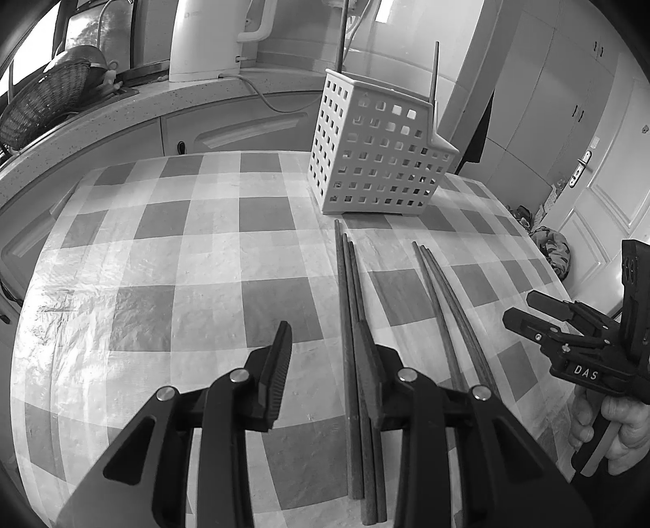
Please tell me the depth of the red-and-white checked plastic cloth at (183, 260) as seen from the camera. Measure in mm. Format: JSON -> {"answer_mm": 197}
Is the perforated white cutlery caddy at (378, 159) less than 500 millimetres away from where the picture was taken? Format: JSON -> {"answer": true}
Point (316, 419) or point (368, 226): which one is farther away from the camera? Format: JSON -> {"answer": "point (368, 226)"}
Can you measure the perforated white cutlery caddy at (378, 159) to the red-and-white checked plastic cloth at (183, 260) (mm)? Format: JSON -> {"answer_mm": 209}
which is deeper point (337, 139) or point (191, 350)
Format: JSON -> {"answer": "point (337, 139)"}
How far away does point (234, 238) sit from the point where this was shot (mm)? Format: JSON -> {"answer_mm": 225}
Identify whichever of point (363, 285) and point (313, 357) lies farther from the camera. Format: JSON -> {"answer": "point (363, 285)"}
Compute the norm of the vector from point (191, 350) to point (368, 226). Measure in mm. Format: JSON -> {"answer_mm": 218}
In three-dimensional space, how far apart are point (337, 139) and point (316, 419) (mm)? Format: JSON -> {"answer_mm": 224}
